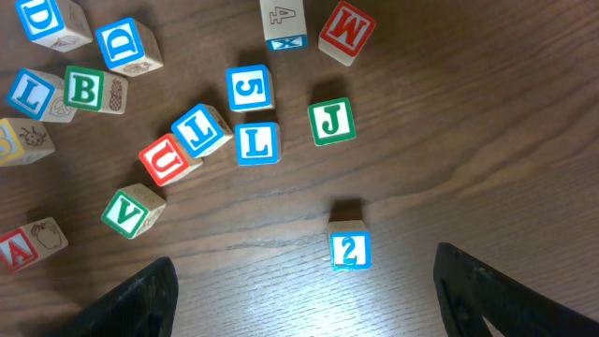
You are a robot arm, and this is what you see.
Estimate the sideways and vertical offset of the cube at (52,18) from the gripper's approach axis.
The in-plane displacement from the gripper axis to the cube at (52,18) amounts to 17.9 cm to the left and 7.9 cm up.
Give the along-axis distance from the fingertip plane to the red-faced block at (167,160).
13.5 cm forward.
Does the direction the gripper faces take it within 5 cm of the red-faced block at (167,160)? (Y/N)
N
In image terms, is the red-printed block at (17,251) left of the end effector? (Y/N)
Y
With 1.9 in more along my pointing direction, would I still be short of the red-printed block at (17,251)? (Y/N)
Y
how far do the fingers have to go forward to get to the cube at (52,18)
Roughly 17.1 cm ahead of the tips.
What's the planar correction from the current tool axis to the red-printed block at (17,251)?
Go 22.3 cm to the left and 9.0 cm down.
